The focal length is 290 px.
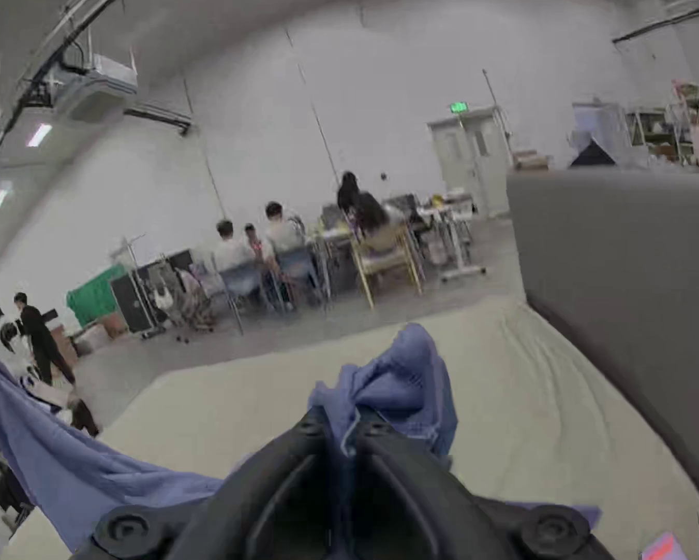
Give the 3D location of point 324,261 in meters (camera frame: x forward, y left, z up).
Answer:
(3.548, 0.300, 0.226)

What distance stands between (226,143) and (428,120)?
423.0cm

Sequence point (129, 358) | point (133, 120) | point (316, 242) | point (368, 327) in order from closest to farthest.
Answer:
point (368, 327) < point (316, 242) < point (129, 358) < point (133, 120)

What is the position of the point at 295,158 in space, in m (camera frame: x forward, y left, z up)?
(5.601, 1.075, 2.461)

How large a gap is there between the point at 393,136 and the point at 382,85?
111.3cm

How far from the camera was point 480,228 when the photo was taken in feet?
16.92

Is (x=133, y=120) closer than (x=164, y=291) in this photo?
No

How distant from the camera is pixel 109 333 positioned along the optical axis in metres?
5.88

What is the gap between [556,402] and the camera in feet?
1.91

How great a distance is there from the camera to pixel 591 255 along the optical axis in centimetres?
59.3

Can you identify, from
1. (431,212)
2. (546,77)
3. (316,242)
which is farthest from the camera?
(546,77)

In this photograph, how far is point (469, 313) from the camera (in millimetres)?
1186

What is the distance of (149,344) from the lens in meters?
4.30

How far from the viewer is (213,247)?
623.7 centimetres

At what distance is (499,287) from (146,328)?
222.59 inches

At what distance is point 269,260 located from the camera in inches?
122.41

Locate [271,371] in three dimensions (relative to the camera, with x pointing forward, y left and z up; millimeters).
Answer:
(1233, 345, -402)

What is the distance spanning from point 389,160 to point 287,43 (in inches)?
134.10

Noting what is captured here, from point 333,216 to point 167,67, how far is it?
17.657ft

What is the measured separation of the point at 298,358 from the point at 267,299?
8.343 feet

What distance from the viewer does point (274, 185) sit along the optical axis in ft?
18.96

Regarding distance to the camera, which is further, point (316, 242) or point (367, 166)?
point (367, 166)
